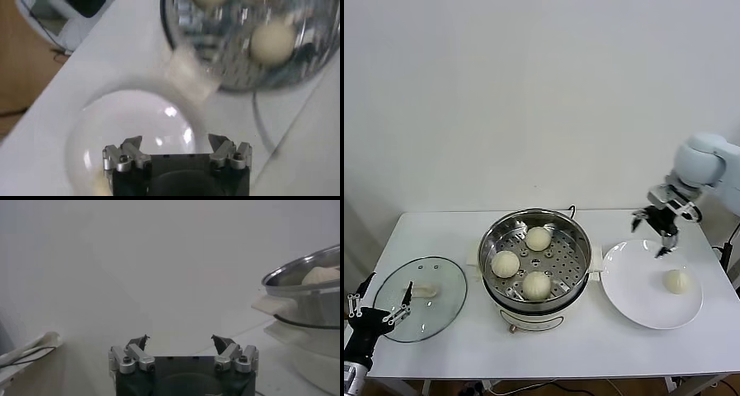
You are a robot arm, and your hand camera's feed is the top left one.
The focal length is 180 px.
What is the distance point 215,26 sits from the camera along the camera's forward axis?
1.040 ft

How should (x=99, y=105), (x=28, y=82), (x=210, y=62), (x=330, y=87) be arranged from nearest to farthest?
(x=210, y=62) < (x=99, y=105) < (x=330, y=87) < (x=28, y=82)

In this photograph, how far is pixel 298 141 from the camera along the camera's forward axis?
51.0cm

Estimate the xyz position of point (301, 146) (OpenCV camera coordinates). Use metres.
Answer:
(0.386, 0.133, 0.512)

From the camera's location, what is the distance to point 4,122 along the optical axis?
3.463ft

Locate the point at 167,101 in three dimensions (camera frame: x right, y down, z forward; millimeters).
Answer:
(-9, 1, 431)

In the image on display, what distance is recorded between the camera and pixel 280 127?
1.653 ft

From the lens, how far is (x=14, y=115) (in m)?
1.06

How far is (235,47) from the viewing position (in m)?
0.33

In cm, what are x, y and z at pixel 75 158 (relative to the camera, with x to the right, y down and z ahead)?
(-22.7, 13.5, 41.3)

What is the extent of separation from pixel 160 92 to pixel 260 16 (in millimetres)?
272

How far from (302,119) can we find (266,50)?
33.3cm

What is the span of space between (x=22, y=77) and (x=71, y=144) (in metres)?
0.99

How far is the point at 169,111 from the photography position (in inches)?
17.24

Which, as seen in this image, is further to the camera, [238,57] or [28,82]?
[28,82]

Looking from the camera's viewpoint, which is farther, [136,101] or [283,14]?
[136,101]

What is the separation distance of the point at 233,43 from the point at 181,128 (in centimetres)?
23.1

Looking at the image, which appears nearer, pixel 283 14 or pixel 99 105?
pixel 283 14

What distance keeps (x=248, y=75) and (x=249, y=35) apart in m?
0.07

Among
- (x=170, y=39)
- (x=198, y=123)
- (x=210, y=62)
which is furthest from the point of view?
(x=198, y=123)

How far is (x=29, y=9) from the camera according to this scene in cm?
84.6

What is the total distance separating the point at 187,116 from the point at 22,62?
116.4 cm

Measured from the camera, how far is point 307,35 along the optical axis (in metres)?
0.31
